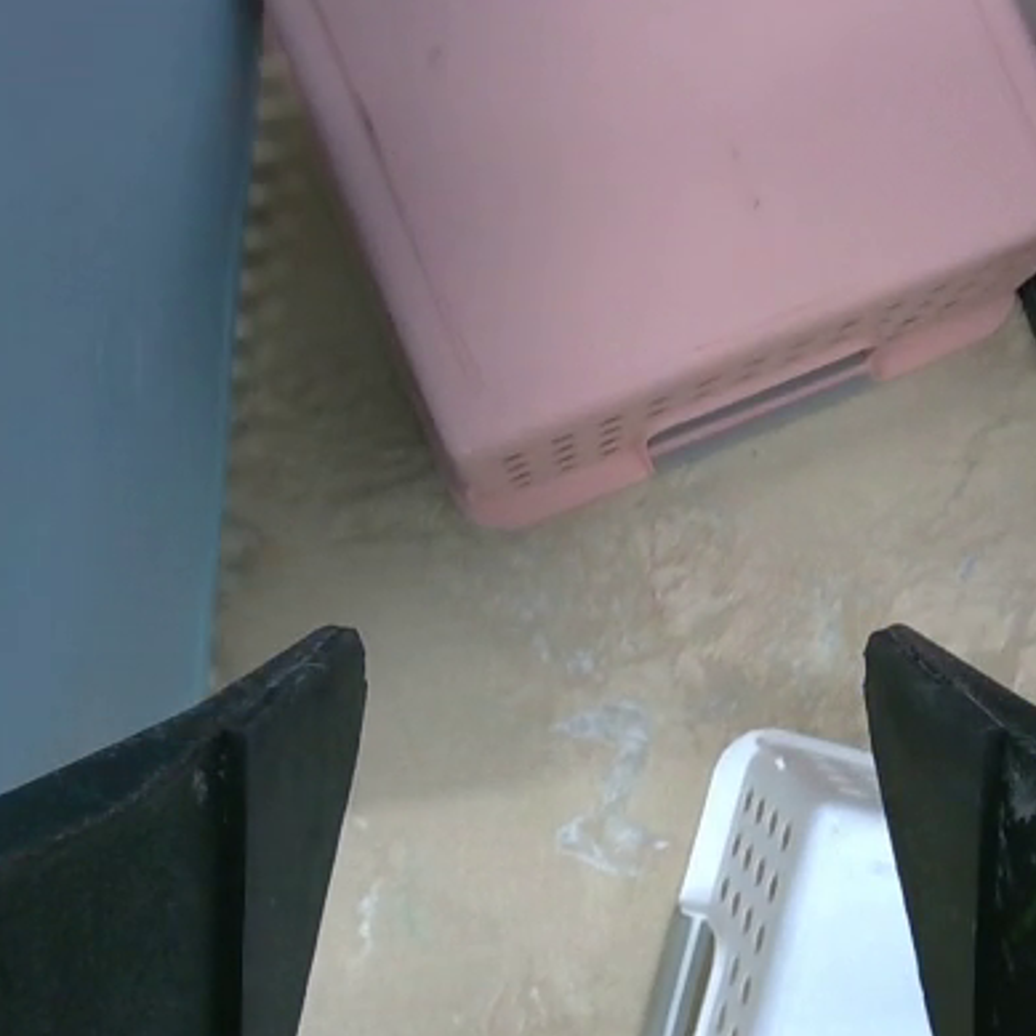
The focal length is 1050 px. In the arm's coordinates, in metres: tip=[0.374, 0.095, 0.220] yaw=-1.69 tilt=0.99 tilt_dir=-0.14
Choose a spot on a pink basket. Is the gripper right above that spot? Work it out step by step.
Pink basket: at (659, 153)
Spot straight below the gripper: (603, 644)
Offset right in the picture ≈ 0.015 m
Offset up in the picture ≈ 0.130 m
Picture right, in the arm's axes = (cos(yaw), sin(yaw)) = (cos(-1.69), sin(-1.69)) = (-0.119, -0.993)
Picture up, in the arm's axes = (-sin(yaw), cos(yaw)) = (0.993, -0.119)
Move = offset right × picture right + offset up × picture up = 0.015 × (-0.119, -0.993) + 0.130 × (0.993, -0.119) = (0.127, -0.030) m
Goal = tip + move = (0.374, 0.095) + (0.127, -0.030) = (0.501, 0.065) m
Length of the move = √(0.127² + (-0.030)²) = 0.130 m
Lined up (within 0.02 m)? 0.130 ≥ 0.02, so no
